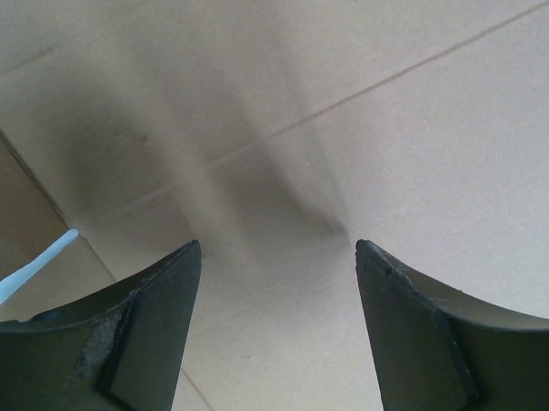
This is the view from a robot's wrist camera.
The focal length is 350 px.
Prompt: The surface at (x=60, y=208) is how far from the surface at (x=256, y=239)?
Response: 81 millimetres

Prompt: Give me the direct distance from the surface at (x=492, y=288) to the surface at (x=448, y=238).
Response: 44 millimetres

Prompt: Estimate depth: the surface at (x=96, y=67).
Response: Maybe 129 millimetres.

Prompt: Depth of the surface at (x=36, y=249) from the viewer?
Response: Roughly 147 millimetres from the viewpoint.

Prompt: Could you estimate how far the surface at (x=231, y=37) is from the camera?
Response: I'd say 131 millimetres.

